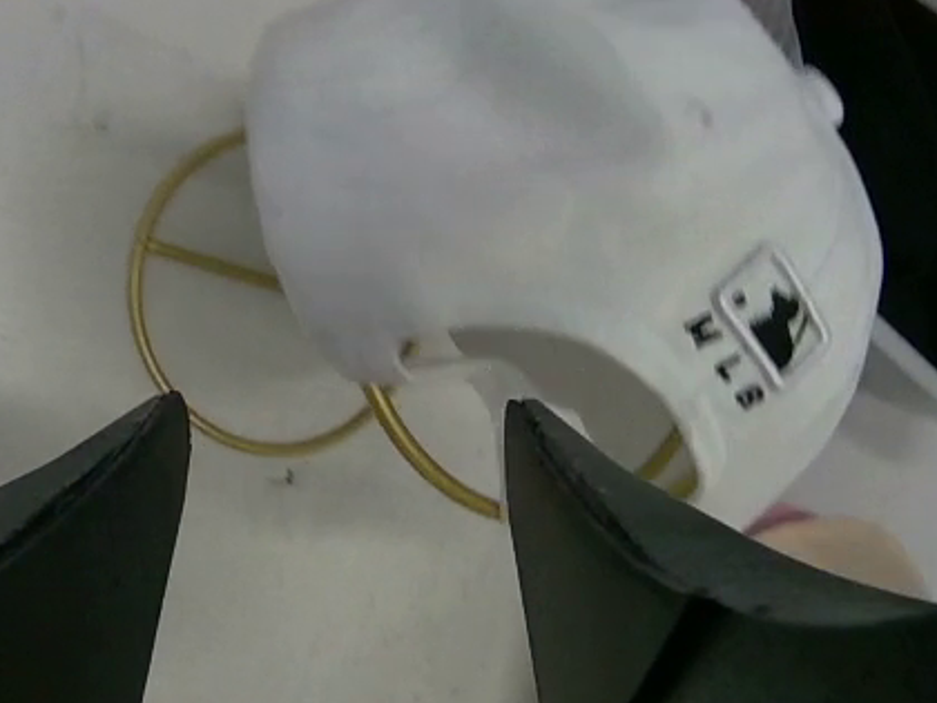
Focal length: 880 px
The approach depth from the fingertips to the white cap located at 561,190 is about 4.8 centimetres.
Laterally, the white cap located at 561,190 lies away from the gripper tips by 4.0 centimetres to the right.
